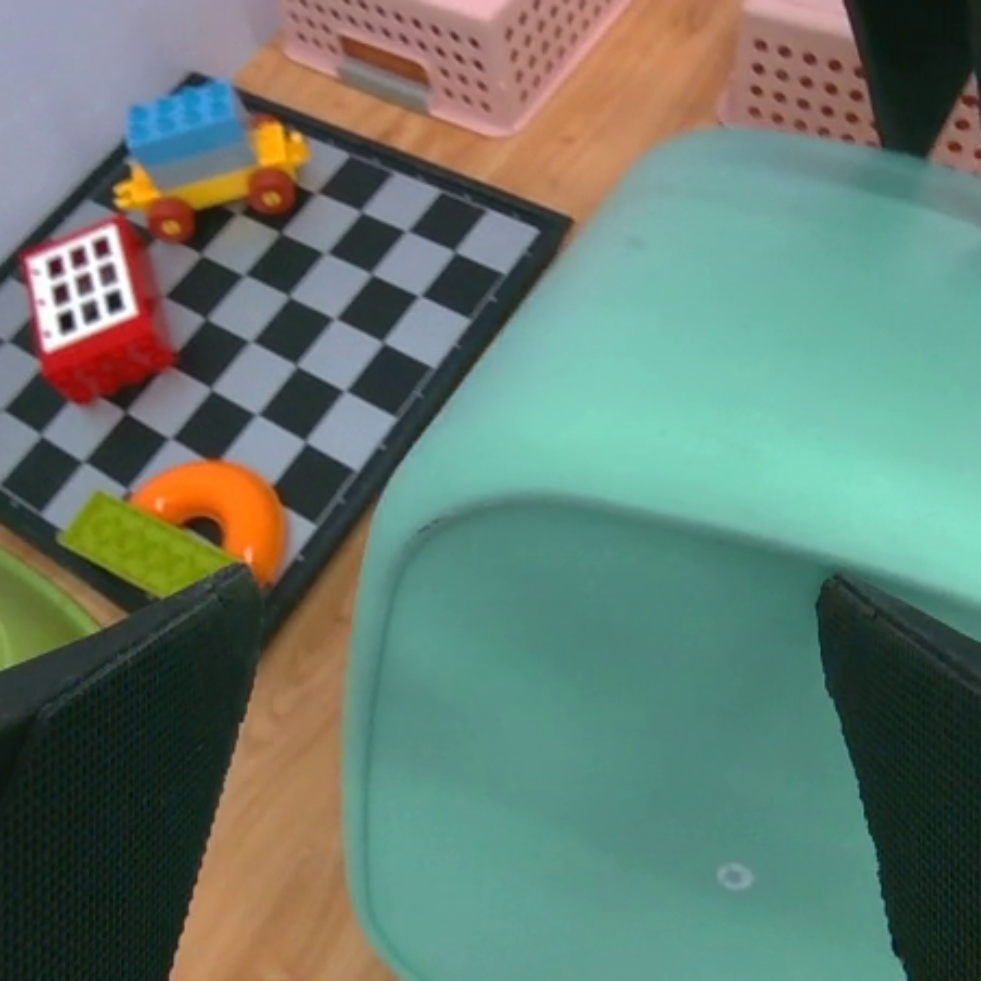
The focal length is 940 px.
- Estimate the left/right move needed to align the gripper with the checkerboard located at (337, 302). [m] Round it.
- The arm's lateral step to align the jaws with the checkerboard located at (337, 302) is 0.12 meters to the left.
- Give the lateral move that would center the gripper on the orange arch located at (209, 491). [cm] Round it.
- For the fingers to line up with the orange arch located at (209, 491), the hand should shift 17 centimeters to the left.
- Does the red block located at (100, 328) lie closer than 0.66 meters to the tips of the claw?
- Yes.
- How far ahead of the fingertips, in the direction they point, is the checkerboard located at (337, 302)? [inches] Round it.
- In the gripper's forward direction, the gap from the tips to the checkerboard located at (337, 302) measures 13 inches.
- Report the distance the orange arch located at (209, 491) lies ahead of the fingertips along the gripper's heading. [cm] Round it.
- The remaining forward travel before the fingers are even with the orange arch located at (209, 491) is 21 centimeters.
